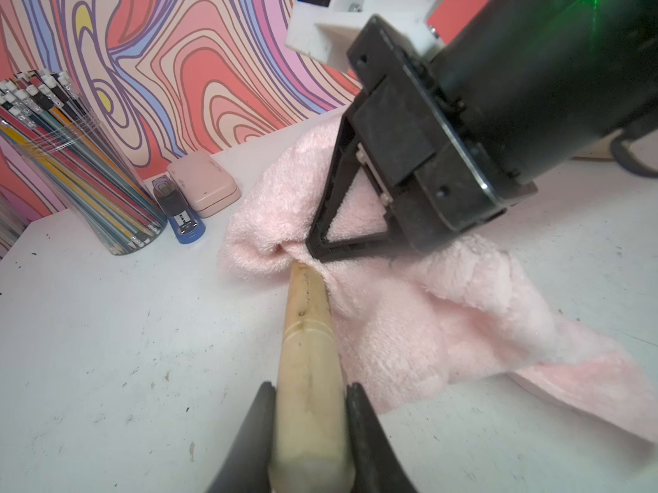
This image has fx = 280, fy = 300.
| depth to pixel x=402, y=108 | 0.081 metres |
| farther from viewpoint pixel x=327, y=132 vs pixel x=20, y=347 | pixel x=20, y=347 |
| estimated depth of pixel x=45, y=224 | 0.446 metres |
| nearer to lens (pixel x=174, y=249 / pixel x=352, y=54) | pixel x=352, y=54 |
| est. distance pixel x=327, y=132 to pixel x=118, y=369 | 0.258 metres |
